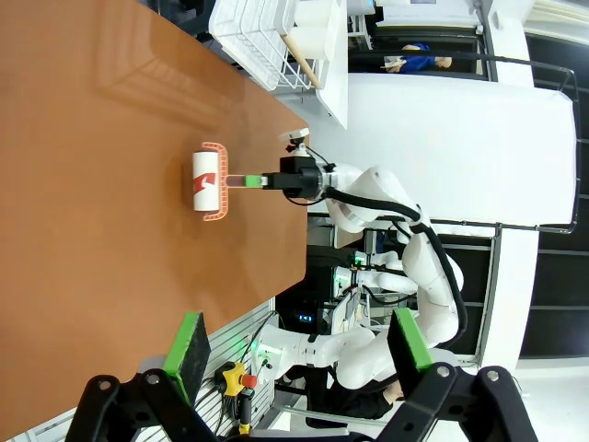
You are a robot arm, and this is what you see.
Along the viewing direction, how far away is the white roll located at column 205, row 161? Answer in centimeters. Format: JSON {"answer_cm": 53.6}
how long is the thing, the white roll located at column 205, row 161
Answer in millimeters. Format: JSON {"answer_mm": 97}
